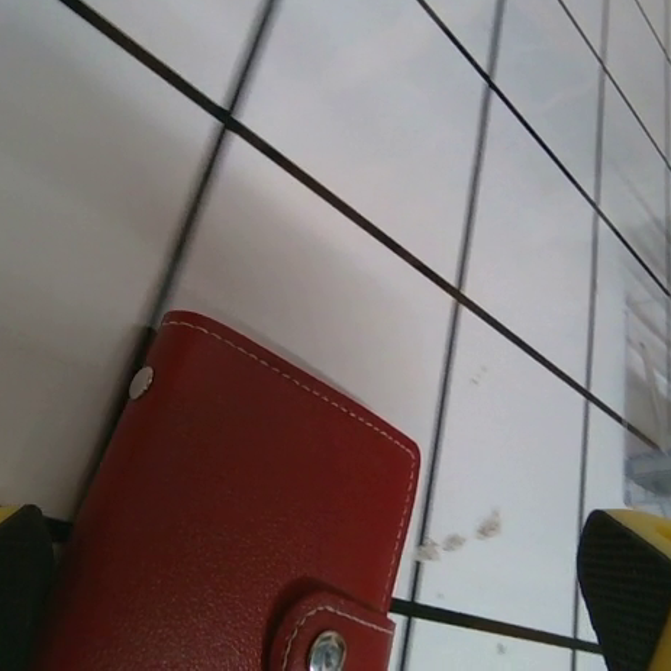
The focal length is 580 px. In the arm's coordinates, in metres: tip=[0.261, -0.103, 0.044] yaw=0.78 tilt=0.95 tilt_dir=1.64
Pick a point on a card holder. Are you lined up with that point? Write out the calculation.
Card holder: pixel (236, 512)
Going straight down, the gripper lands at: (238, 522)
Gap right in the image ≈ -0.001 m
Gap up in the image ≈ 0.002 m
Image right, in the arm's axes = (cos(yaw), sin(yaw)) = (cos(0.78), sin(0.78)) = (0.711, 0.703)
Image up, in the arm's axes = (-sin(yaw), cos(yaw)) = (-0.703, 0.711)
Move = gap right · image right + gap up · image up = -0.001 · (0.711, 0.703) + 0.002 · (-0.703, 0.711) = (-0.002, 0.001) m
Goal = tip + move = (0.261, -0.103) + (-0.002, 0.001) = (0.259, -0.102) m
Length of the move = √((-0.002)² + 0.001²) = 0.002 m
Lined up (within 0.02 m)? 0.002 < 0.02, so yes
